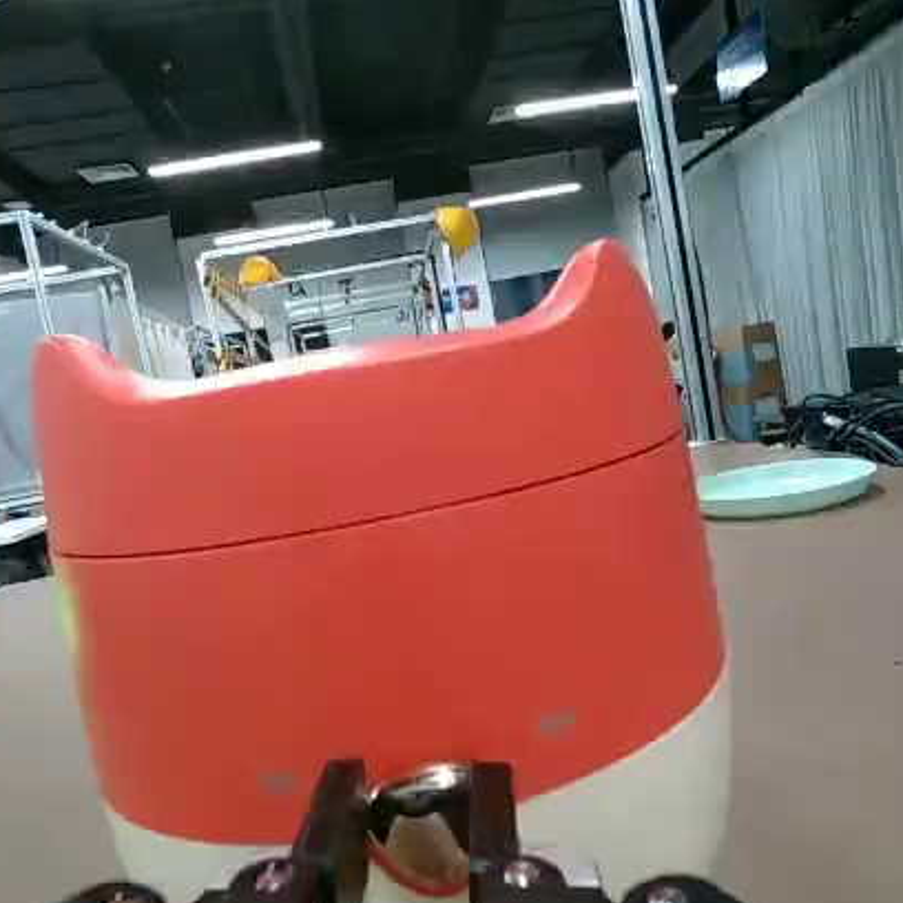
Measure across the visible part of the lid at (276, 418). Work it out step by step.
Real span ≈ 14.1 cm
Edge pixels: (43, 459), (663, 351)
Span in the image = √((663 − 43)² + (459 − 351)²) = 629 px
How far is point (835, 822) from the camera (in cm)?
29.5
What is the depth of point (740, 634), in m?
0.500
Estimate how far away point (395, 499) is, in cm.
16.2
